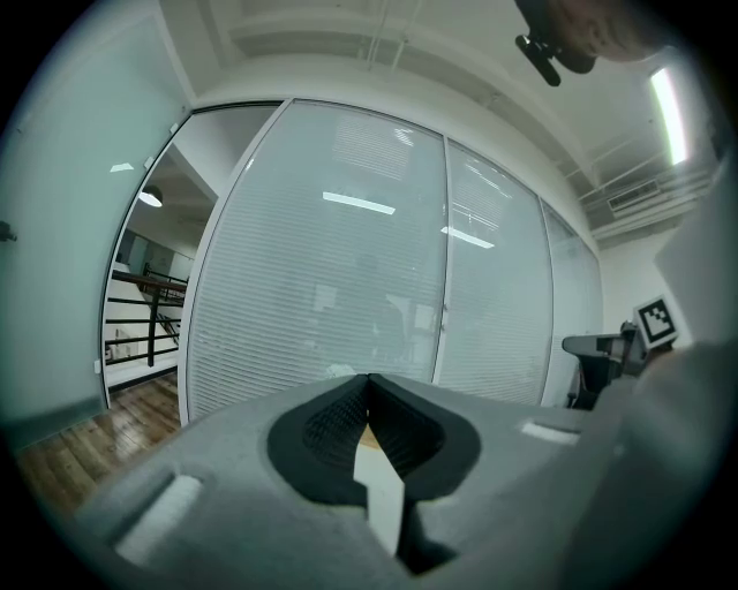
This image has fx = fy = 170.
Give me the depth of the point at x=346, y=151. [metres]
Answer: That's 0.773m.
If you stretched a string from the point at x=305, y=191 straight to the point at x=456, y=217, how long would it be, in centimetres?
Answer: 77.8cm
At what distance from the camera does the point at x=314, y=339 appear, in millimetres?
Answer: 642mm from the camera.
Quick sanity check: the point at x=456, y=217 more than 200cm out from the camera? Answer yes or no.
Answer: no
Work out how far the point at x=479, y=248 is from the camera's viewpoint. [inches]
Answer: Around 33.7in.
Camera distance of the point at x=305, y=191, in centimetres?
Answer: It's 70.3cm away.
